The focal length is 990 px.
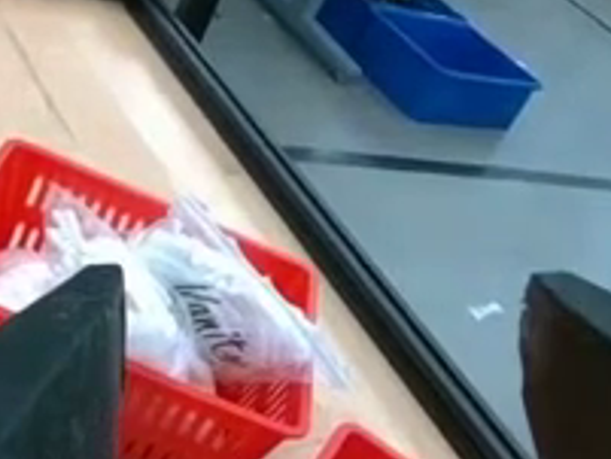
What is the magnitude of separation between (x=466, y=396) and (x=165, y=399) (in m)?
0.204

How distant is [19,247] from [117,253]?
6.9cm

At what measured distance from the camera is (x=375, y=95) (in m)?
3.087

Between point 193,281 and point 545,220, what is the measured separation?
8.670ft

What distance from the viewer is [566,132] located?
3639 mm

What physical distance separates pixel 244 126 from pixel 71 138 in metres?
0.129

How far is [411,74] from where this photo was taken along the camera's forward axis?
3.076 metres

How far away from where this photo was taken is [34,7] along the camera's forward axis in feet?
2.178

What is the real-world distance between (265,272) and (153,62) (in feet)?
0.961

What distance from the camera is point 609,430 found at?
8.8 cm

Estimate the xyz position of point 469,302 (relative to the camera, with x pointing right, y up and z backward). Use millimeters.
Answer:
(369, -161, -2319)

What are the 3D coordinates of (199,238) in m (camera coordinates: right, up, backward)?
(-0.043, -0.003, -0.391)

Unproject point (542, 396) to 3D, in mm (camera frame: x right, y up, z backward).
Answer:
(24, -17, -104)

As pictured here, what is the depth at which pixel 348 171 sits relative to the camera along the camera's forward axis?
101.59 inches

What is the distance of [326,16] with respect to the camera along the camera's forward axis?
3260 millimetres

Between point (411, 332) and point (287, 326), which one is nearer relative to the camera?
point (287, 326)

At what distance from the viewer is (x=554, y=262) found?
2.703 m

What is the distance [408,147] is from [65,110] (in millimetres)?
2371

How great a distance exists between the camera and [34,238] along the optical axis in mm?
430
